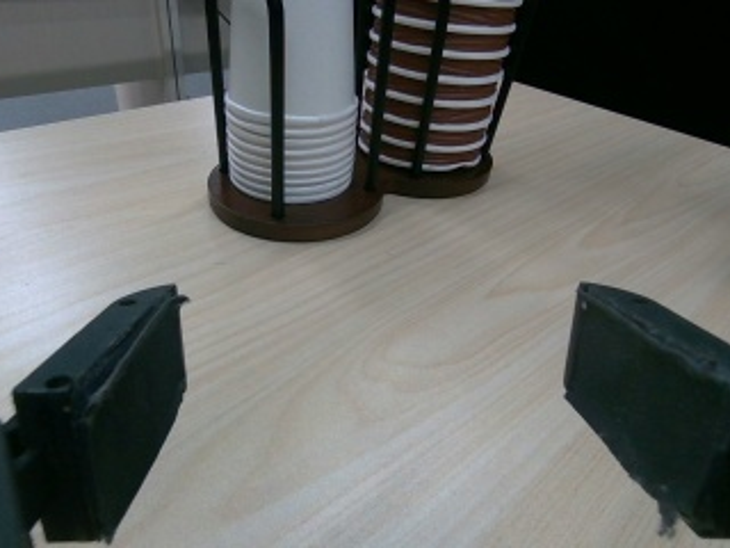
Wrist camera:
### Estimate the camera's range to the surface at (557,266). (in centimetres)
The camera is 27.8 cm from the surface at (557,266).

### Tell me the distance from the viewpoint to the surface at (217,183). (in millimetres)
291 mm from the camera.

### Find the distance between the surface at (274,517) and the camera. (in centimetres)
14.9 cm from the camera.

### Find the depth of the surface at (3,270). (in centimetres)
Around 22.5 cm.

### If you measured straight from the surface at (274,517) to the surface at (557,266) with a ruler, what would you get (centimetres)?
About 20.1 cm, straight-line.

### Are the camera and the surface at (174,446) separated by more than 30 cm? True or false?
False

